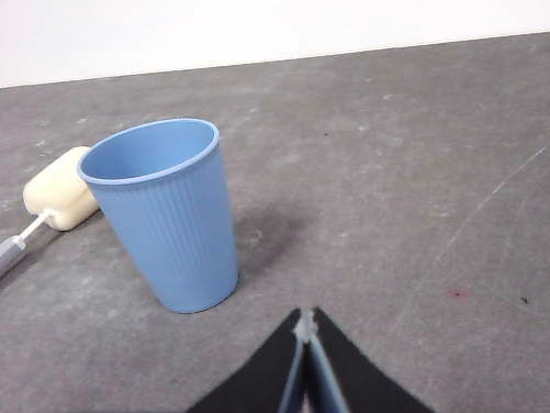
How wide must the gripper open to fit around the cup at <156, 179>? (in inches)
About 2.6 in, judging by the image.
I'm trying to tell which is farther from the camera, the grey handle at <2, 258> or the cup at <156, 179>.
Probably the grey handle.
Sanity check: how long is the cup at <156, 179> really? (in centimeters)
Around 11.8 cm long.
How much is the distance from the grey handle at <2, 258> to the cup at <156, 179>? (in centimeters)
Looks like 22.3 cm.
